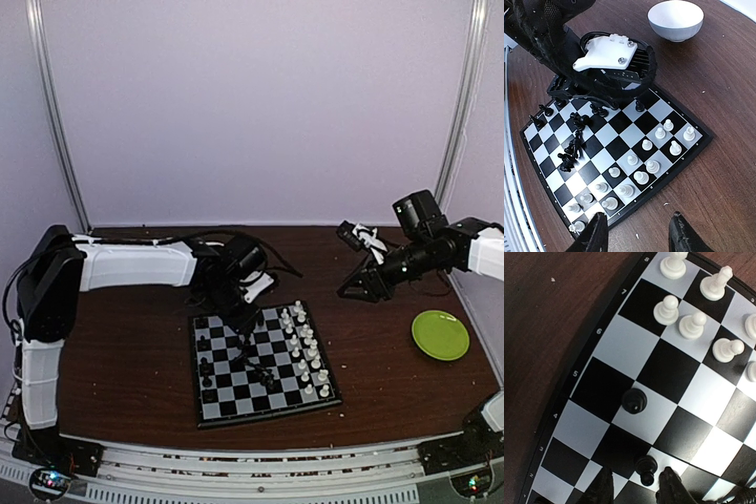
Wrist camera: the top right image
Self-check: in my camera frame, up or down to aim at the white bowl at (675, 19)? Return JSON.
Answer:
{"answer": "up"}
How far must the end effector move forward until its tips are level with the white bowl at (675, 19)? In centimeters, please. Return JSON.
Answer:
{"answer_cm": 37.7}
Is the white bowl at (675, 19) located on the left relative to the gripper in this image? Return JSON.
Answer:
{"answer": false}
